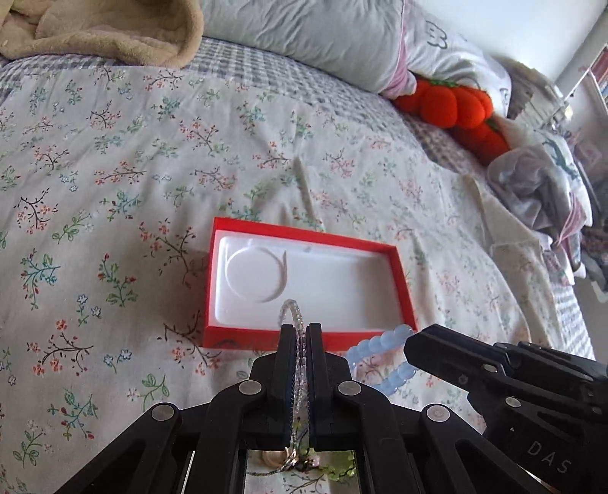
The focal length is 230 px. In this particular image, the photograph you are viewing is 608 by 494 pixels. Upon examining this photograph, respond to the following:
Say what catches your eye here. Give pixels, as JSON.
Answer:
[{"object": "pale blue beaded bracelet", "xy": [380, 359]}]

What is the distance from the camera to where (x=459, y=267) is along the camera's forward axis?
0.41 metres

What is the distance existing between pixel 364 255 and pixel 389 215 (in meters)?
0.17

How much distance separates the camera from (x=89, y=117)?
11.43 inches

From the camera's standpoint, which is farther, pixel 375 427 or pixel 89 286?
pixel 89 286

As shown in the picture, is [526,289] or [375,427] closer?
[375,427]

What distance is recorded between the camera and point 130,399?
0.520ft

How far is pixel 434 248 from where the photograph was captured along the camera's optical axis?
0.40 m

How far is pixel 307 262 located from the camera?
0.25m

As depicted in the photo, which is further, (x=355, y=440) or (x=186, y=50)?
(x=186, y=50)

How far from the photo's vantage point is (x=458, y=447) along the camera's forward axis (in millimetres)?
54

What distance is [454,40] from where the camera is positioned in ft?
2.07

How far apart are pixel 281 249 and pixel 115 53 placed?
440 mm

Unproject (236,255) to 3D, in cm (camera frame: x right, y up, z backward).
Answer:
(-5.7, 0.0, -22.8)

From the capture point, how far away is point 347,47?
0.53 metres

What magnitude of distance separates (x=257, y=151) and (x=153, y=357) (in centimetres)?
30.9

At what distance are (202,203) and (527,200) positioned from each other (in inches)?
31.73

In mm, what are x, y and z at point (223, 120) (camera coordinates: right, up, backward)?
(-120, 200, -367)
